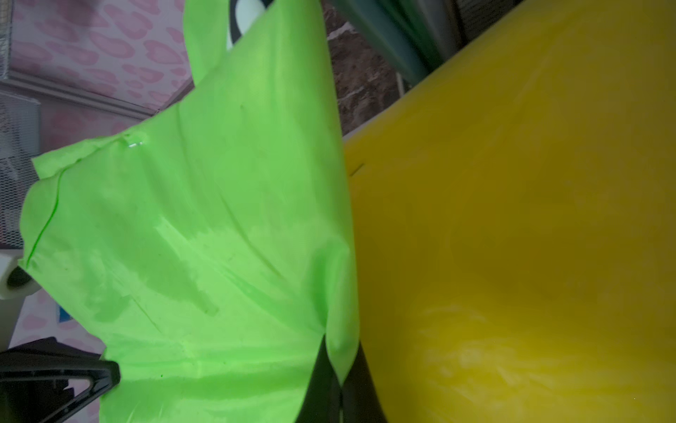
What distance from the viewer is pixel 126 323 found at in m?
0.14

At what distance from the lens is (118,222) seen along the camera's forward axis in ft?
0.38

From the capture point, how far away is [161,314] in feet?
0.43

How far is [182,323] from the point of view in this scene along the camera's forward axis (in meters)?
0.13

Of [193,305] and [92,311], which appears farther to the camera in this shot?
[92,311]

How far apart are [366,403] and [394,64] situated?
135 mm

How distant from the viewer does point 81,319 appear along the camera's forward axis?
5.82 inches

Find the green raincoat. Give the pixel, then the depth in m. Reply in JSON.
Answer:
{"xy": [190, 238], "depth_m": 0.109}

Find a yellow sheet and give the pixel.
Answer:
[512,219]

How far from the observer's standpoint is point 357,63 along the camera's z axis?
0.957ft

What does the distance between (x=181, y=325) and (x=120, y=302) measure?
0.04 metres

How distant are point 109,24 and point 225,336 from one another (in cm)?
65.0

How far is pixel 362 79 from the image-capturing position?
288 millimetres

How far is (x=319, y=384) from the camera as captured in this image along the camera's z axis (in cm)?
6.7

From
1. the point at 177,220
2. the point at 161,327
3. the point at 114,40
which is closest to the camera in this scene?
the point at 177,220

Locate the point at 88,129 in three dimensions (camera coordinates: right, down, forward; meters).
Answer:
(-0.688, -0.216, 0.660)

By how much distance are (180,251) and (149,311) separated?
0.05 meters

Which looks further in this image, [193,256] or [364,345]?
[364,345]

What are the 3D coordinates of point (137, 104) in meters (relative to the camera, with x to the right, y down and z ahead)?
(-0.597, -0.302, 0.712)
